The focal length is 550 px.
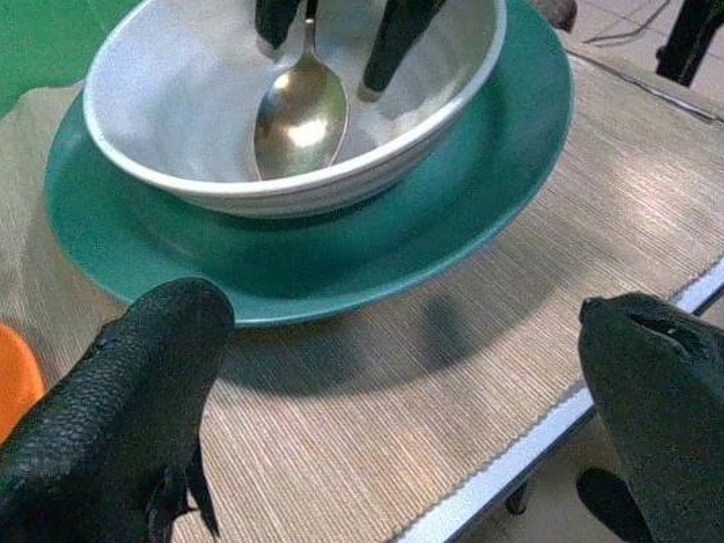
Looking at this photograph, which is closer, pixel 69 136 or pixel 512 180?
pixel 512 180

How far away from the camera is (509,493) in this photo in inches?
6.56

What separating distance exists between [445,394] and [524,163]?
8.4 cm

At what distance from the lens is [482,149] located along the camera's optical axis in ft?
0.691

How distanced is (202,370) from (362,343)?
0.362ft

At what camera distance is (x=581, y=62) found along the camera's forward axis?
0.250m

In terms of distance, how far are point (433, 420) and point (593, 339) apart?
0.292 feet

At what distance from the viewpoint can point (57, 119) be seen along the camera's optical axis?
301 mm

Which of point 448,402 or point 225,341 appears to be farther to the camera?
point 448,402

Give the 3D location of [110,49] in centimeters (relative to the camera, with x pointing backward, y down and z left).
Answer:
(-21.7, -8.9, 10.1)

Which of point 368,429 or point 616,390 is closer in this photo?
point 616,390

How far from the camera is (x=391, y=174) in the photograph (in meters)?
0.168

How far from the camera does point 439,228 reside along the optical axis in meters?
0.191

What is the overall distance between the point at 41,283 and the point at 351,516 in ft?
0.548

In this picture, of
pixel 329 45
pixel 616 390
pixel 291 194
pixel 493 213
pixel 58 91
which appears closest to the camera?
pixel 616 390

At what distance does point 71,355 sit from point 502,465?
163mm

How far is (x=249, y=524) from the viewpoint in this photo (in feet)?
0.551

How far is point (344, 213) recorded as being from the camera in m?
0.209

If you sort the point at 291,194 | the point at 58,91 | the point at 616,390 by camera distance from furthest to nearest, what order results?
the point at 58,91
the point at 291,194
the point at 616,390

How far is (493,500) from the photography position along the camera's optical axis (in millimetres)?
165

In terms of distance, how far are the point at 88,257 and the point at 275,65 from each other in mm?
117

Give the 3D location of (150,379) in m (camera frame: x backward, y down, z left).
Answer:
(-0.067, 0.013, 0.026)

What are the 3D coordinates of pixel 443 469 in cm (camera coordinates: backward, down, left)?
(-16.7, 6.0, -2.4)
